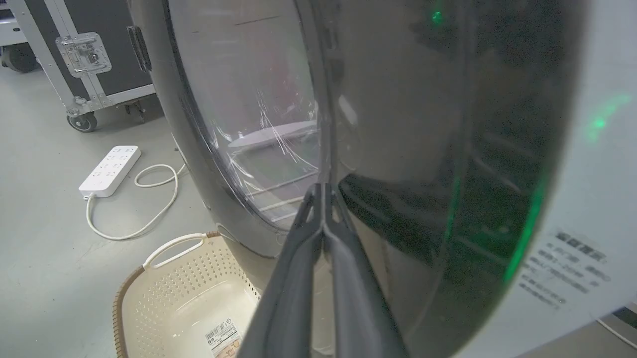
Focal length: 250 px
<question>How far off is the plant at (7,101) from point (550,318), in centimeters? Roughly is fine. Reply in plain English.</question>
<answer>I'd need a view that shows the plant, and this one doesn't.</answer>
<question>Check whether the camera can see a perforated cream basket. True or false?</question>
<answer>true</answer>
